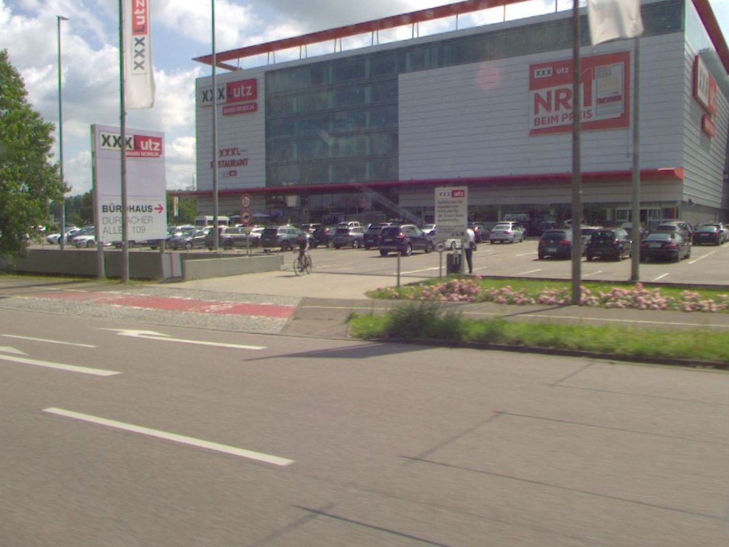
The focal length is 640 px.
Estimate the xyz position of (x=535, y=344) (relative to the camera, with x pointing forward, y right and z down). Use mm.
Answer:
(9468, 2550, 1008)

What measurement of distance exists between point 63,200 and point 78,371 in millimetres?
26386

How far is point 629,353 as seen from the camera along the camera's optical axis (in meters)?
8.61

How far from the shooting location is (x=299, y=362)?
8968 millimetres

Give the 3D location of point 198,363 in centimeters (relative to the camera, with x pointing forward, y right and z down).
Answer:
(907, -228, 119)

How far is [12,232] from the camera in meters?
30.4

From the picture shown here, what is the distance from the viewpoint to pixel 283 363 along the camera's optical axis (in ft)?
29.3

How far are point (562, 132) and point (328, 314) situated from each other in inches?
2550

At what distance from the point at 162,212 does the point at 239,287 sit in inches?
295

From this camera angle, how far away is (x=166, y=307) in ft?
55.4

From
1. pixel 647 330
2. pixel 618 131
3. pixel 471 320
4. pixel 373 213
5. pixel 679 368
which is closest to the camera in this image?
pixel 679 368

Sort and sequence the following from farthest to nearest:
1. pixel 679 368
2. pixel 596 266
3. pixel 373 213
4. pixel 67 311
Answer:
pixel 373 213 > pixel 596 266 > pixel 67 311 > pixel 679 368

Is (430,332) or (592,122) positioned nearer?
(430,332)

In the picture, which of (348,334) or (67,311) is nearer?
(348,334)

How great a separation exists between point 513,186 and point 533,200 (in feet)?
9.84

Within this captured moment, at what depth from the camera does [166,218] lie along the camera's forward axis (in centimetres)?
2678

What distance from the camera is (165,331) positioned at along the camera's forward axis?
1296 centimetres

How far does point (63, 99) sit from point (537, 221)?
55753mm

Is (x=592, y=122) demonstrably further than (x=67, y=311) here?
Yes

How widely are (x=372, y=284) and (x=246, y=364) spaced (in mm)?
12994

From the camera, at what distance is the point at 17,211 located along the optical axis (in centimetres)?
2962

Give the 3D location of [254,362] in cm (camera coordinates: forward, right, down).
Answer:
(901, -151, 118)

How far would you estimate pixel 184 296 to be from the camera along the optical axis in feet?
62.1
